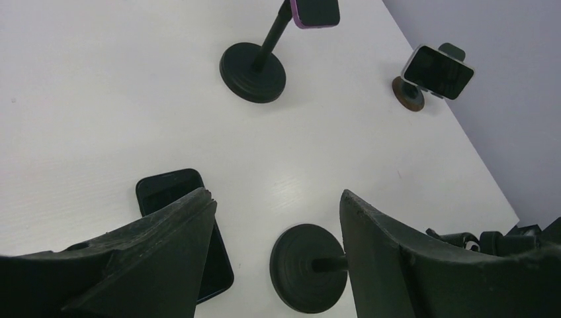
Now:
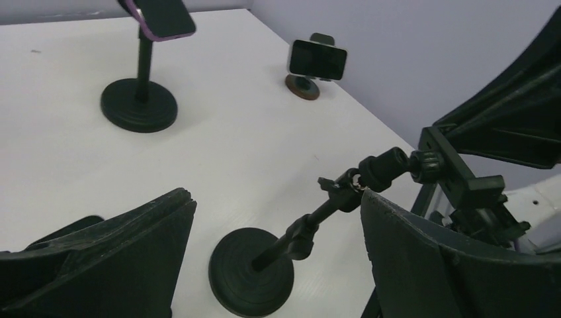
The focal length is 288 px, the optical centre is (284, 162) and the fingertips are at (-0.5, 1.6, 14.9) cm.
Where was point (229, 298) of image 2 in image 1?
[284, 287]
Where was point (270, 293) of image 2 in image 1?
[320, 296]
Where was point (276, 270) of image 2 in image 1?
[331, 278]
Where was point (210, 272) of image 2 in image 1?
[272, 258]
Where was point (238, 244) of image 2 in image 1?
[303, 239]
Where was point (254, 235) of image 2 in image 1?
[318, 234]
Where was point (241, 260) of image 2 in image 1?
[303, 255]
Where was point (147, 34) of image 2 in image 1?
[295, 20]
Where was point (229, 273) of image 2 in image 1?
[289, 264]
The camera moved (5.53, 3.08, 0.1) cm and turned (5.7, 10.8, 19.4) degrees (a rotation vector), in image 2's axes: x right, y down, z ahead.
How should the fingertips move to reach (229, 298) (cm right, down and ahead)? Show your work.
Same point in image 1: (284, 287)
Lens distortion: small
Corrected for the turn = (284, 287) rotated by (-5.7, -10.8, -19.4) degrees = (278, 325)
Parallax in x = 278 − 229 = 49 px
Pixels from centre = 278 − 284 = -6 px
Depth = (focal length × move right − pixels from centre × move ahead) / parallax = (288 × 5.53 − (-6) × 0.1) / 49 = (1592.64 − (-0.6)) / 49 = 1593.24 / 49 = 32.5 cm
Right of the camera ≈ -6.3 cm
Down from the camera ≈ 15.4 cm
Offset = (right, down, depth) − fingertips = (-6.3, 15.4, 32.5) − (-0.5, 1.6, 14.9) = (-5.8, 13.8, 17.6) cm
Between the fingers? no
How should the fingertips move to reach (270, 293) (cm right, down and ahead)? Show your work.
Same point in image 1: (320, 296)
Lens distortion: small
Corrected for the turn = (320, 296) rotated by (-5.7, -10.8, -19.4) degrees = (316, 318)
Parallax in x = 316 − 270 = 46 px
Pixels from centre = 316 − 284 = 32 px
Depth = (focal length × move right − pixels from centre × move ahead) / parallax = (288 × 5.53 − 32 × 0.1) / 46 = (1592.64 − 3.2) / 46 = 1589.44 / 46 = 34.6 cm
Right of the camera = (x − centre x) × depth / focal length = (270 − 284) × 34.6 / 288 = -1.7 cm
Down from the camera = (y − centre y) × depth / focal length = (293 − 162) × 34.6 / 288 = 15.7 cm
Offset = (right, down, depth) − fingertips = (-1.7, 15.7, 34.6) − (-0.5, 1.6, 14.9) = (-1.2, 14.1, 19.7) cm
Between the fingers? no
